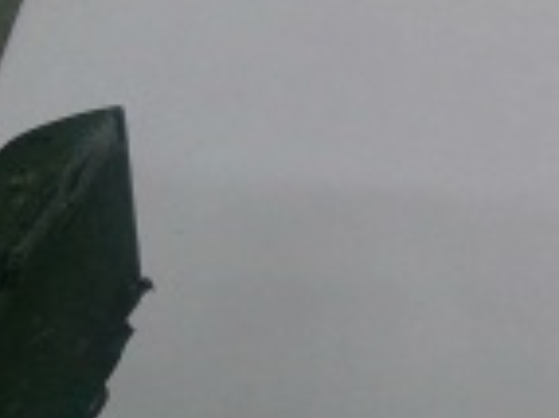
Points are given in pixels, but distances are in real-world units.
| the spot at [471, 322]–the spot at [318, 220] distance | 1.6 inches |
| the spot at [216, 232] depth estimate | 7.3 inches |
| the spot at [263, 373] z-depth | 6.5 inches |
| viewer distance to the spot at [478, 244] | 7.3 inches |
